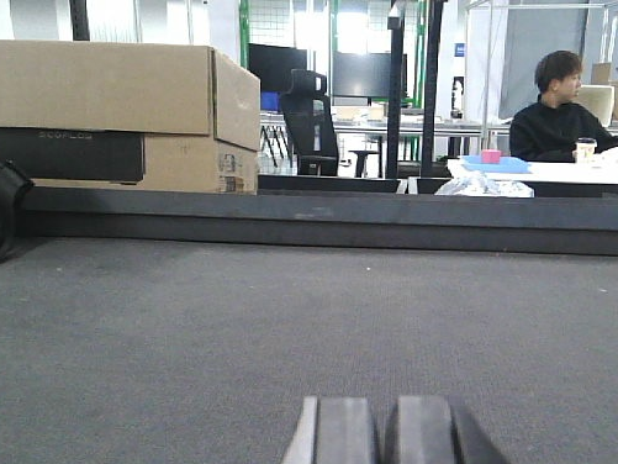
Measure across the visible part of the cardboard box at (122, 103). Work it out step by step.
Real size ≈ 20.8 cm
Edges: (120, 187), (125, 44)
Size in the image = √((125 − 120)² + (187 − 44)²) = 143 px
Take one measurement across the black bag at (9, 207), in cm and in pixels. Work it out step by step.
Real size ≈ 11.8 cm
Edges: (9, 163), (9, 251)
Size in the image = 251 − 163 = 88 px
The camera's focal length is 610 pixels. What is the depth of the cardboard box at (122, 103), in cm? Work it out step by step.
Depth = focal length × real size / size in the image = 610 × 20.8 / 143 = 88.7 cm
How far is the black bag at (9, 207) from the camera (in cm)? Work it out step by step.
Depth = focal length × real size / size in the image = 610 × 11.8 / 88 = 81.8 cm
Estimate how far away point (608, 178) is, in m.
1.996
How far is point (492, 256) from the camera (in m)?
0.899
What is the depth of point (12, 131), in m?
0.929
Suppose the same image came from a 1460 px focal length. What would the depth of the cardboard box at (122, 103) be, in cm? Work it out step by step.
Depth = focal length × real size / size in the image = 1460 × 20.8 / 143 = 212.4 cm
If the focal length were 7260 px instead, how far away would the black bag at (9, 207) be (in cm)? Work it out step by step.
Depth = focal length × real size / size in the image = 7260 × 11.8 / 88 = 973.5 cm
